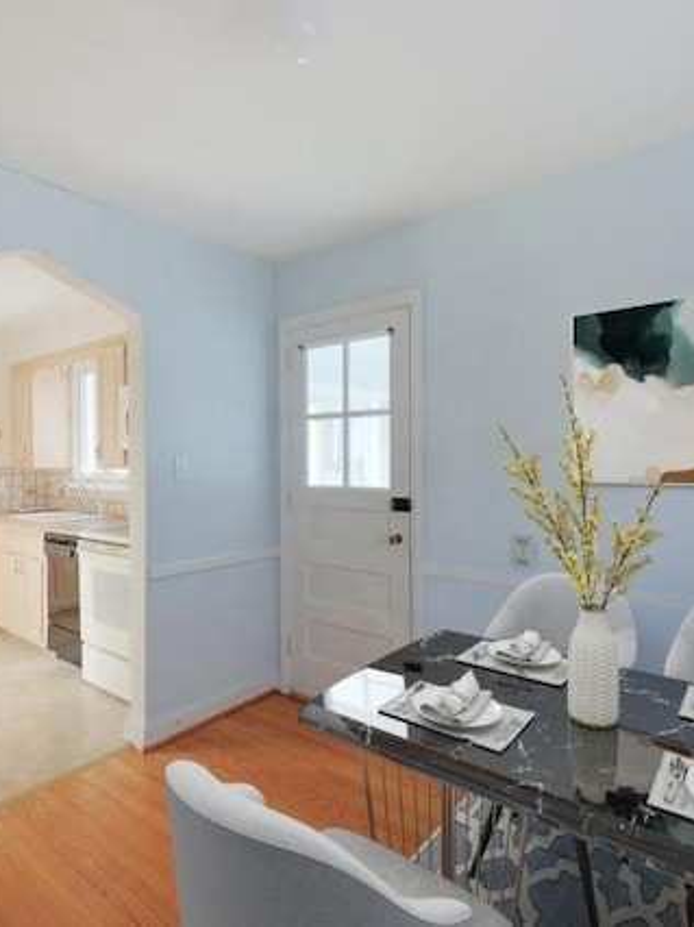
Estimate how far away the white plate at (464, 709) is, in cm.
132.0
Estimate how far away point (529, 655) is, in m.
1.64
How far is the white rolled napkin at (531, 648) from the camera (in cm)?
165.4
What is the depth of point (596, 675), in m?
1.28
